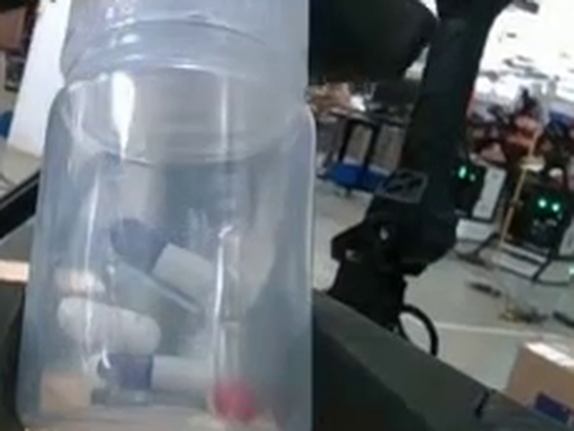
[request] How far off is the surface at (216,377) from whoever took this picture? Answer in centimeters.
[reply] 8.6
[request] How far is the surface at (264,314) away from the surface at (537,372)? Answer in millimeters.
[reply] 3457
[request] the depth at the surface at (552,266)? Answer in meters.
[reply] 5.454
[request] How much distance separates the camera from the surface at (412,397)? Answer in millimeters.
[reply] 78
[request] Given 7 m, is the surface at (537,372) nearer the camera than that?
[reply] Yes.
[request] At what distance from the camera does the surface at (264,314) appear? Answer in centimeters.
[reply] 9.0
